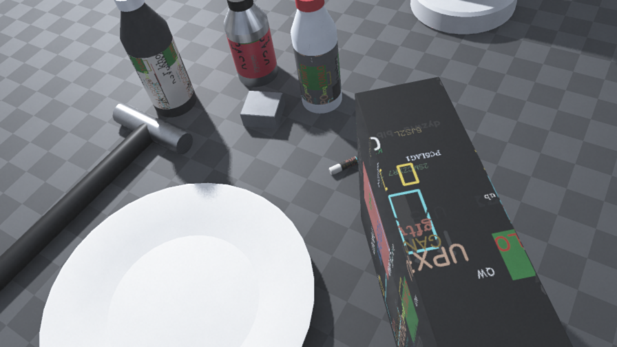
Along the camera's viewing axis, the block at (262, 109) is 59cm out.
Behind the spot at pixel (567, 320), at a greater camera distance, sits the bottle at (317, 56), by 11cm.
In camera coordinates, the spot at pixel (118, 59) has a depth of 72cm.
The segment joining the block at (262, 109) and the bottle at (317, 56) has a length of 10cm.
